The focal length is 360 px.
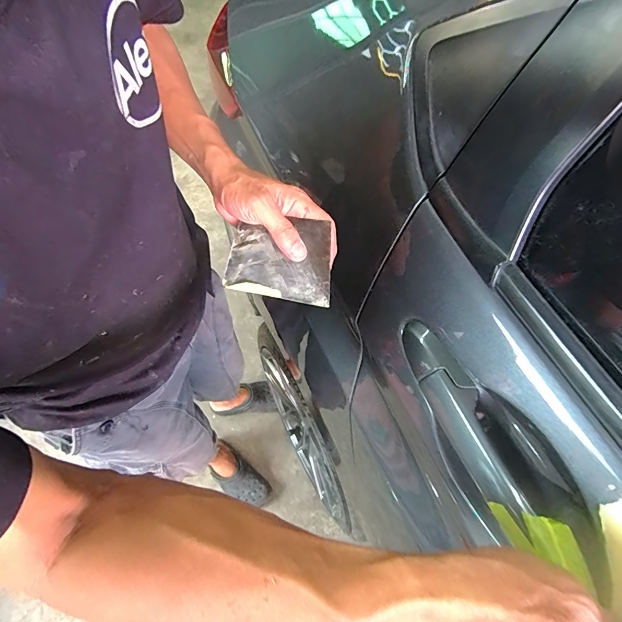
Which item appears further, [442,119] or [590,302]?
[442,119]

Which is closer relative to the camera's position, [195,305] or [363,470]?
[195,305]

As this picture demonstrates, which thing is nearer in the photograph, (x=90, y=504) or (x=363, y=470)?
(x=90, y=504)

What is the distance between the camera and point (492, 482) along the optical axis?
0.303m

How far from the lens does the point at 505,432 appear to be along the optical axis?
31.8 cm

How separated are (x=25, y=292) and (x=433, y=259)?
330 millimetres

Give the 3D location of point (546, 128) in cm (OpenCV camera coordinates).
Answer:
(18.2, -14.1, 28.0)

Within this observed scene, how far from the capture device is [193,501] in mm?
249

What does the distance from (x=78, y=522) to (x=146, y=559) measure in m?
0.053

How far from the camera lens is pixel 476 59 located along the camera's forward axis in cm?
30.8

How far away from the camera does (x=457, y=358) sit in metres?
0.338

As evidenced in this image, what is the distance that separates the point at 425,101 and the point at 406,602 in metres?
0.395

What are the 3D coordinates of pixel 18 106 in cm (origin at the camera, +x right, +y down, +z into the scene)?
(-14.7, -10.3, 17.7)

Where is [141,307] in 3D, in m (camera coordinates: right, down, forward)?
(-0.174, -0.003, 0.366)

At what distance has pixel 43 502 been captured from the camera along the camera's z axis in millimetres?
208

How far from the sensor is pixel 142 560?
21.2cm

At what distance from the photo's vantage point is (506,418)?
1.009ft

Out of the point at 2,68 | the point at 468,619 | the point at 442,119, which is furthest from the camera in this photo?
the point at 442,119

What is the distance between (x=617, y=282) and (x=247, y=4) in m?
0.946

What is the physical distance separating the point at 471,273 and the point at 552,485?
18.1 centimetres

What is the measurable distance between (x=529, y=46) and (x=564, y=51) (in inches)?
1.13

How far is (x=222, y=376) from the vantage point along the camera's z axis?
2.721 ft

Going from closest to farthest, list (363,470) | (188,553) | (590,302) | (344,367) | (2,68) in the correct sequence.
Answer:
1. (2,68)
2. (188,553)
3. (590,302)
4. (344,367)
5. (363,470)
